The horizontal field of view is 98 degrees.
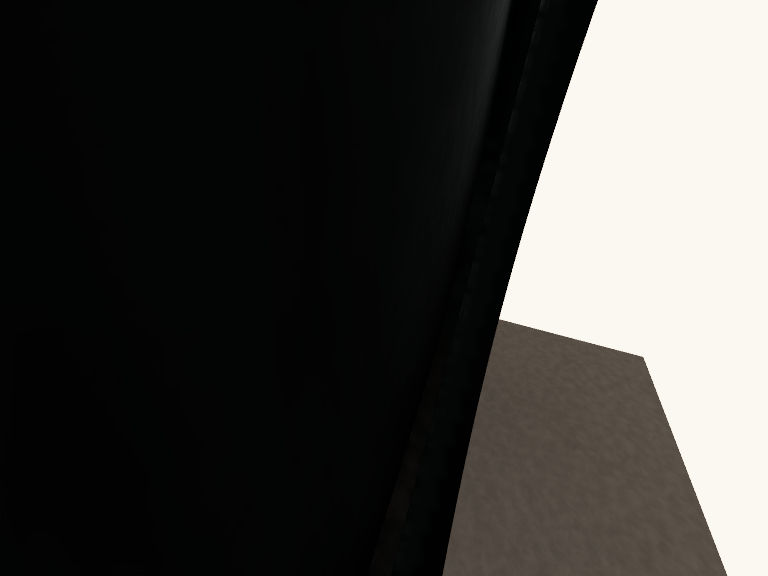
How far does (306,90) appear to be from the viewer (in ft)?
0.434

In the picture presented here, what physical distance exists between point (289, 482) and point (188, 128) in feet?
0.712

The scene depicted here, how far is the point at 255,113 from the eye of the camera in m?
0.109

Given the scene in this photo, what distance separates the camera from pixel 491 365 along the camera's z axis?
2081 mm

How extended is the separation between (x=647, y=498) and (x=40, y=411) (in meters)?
2.113

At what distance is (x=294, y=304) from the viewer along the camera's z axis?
167 millimetres

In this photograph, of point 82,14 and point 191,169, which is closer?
point 82,14

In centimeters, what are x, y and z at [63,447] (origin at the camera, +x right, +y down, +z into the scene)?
(-7.3, 3.7, 7.7)

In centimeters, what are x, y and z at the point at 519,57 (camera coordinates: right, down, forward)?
(55.1, -93.8, 137.1)

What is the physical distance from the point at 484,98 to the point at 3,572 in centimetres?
107.6

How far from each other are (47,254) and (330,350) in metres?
0.179

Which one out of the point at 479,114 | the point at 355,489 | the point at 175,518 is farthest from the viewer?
the point at 479,114

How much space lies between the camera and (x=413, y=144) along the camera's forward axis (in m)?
0.311

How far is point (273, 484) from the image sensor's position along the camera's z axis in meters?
0.198

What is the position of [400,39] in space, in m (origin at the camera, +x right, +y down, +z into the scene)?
(0.010, -0.158, 0.214)

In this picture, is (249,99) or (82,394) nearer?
(82,394)

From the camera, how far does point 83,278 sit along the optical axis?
0.072 meters

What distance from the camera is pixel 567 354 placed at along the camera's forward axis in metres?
2.203

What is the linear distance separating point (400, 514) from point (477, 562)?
0.325m

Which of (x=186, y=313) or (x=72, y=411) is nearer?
(x=72, y=411)

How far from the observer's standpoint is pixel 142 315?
8.8 centimetres

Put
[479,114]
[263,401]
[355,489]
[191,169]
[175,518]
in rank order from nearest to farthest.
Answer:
[191,169]
[175,518]
[263,401]
[355,489]
[479,114]

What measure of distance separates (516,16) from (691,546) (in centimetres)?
222.7
